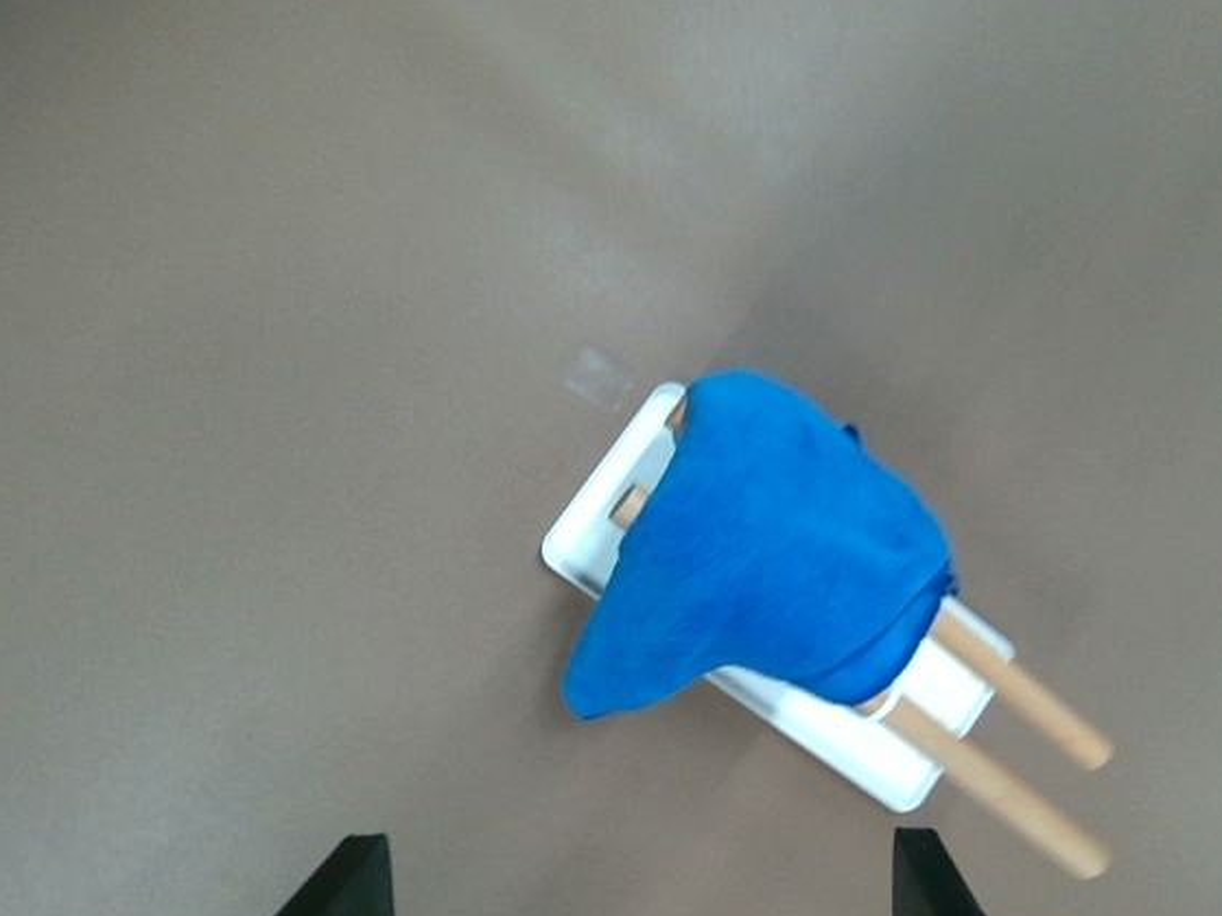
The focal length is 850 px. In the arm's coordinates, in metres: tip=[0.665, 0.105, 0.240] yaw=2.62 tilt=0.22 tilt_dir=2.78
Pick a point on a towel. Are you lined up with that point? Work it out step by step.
Towel: at (777, 556)
Where the gripper would land: (578, 664)
Offset right in the image ≈ 0.060 m
Offset up in the image ≈ 0.046 m
Image right, in the arm's axes = (cos(yaw), sin(yaw)) = (cos(2.62), sin(2.62)) = (-0.867, 0.498)
Image up, in the arm's axes = (-sin(yaw), cos(yaw)) = (-0.498, -0.867)
Move = offset right * image right + offset up * image up = 0.060 * (-0.867, 0.498) + 0.046 * (-0.498, -0.867) = (-0.075, -0.010) m
Target = tip + move = (0.665, 0.105) + (-0.075, -0.010) = (0.590, 0.095) m
Distance to move = sqrt((-0.075)^2 + (-0.010)^2) = 0.076 m
Lined up (within 0.02 m)? 0.076 >= 0.02, so no
